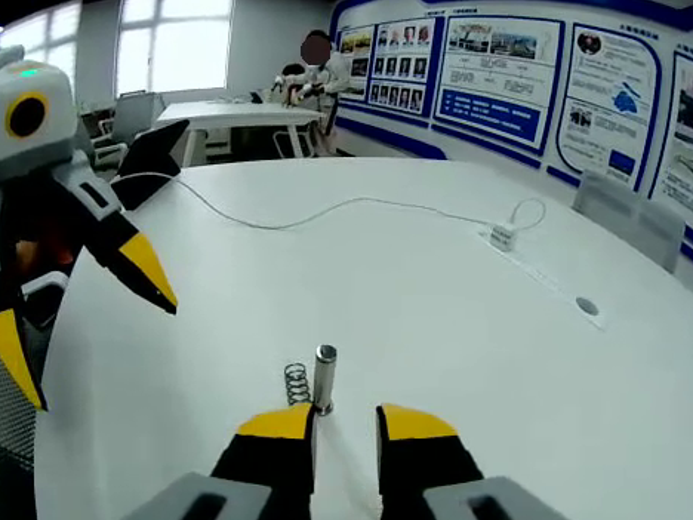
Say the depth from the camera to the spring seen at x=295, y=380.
20.9 centimetres
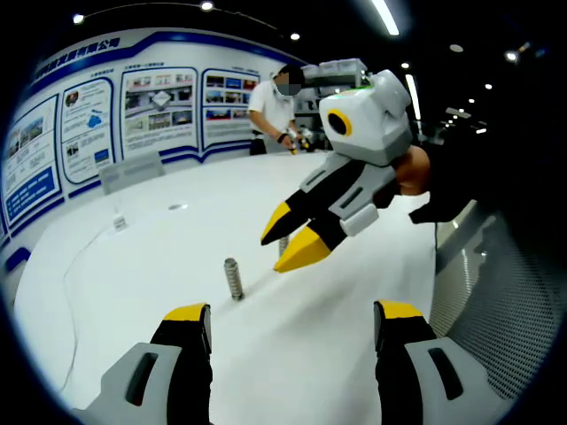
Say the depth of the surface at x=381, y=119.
12.1 centimetres
